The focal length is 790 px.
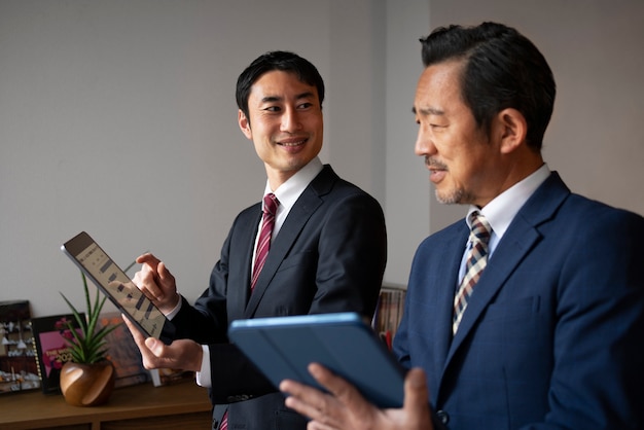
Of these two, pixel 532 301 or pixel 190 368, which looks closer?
pixel 532 301

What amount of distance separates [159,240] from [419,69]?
4.32 ft

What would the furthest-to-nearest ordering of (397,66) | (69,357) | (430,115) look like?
(397,66)
(69,357)
(430,115)

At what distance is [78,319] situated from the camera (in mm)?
2941

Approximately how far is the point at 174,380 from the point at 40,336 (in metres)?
0.54

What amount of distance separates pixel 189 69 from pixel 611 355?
96.2 inches

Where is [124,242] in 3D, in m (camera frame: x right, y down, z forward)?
(-0.80, 0.11, 3.20)

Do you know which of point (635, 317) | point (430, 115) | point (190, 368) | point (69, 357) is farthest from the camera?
point (69, 357)

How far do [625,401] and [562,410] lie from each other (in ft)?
0.31

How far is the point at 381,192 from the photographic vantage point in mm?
3643

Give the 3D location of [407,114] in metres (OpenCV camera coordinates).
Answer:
(0.38, -0.44, 3.49)

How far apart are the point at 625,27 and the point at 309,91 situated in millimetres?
2335

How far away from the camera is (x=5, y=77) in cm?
302

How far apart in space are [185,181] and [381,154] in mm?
921

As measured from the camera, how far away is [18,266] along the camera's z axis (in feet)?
10.0

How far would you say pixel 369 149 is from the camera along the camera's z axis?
361 centimetres

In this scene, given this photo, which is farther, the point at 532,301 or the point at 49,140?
the point at 49,140

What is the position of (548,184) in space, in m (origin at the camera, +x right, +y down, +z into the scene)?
(0.41, -0.05, 1.41)

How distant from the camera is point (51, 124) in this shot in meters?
3.09

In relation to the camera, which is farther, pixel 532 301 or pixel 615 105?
pixel 615 105

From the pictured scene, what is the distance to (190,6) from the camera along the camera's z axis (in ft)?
10.7

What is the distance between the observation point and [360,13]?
356 centimetres

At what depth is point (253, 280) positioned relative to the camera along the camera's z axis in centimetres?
206
